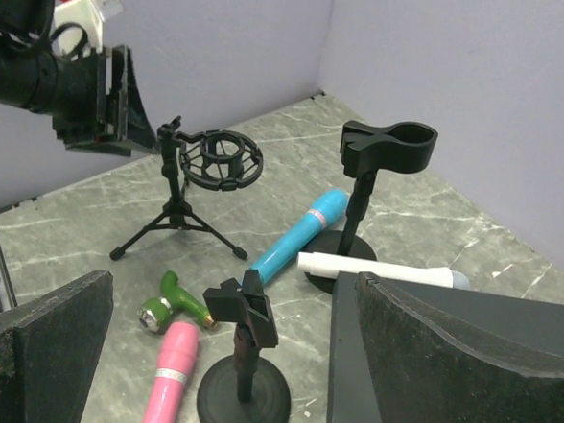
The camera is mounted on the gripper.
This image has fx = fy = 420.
how much further does the gripper need to advance to be level with the glitter mic located at (179, 342)
Roughly is fine. 13 cm
If I wanted my jaws lined up with the glitter mic located at (179, 342), how far would I slide sideways? Roughly is fine. left: 8 cm
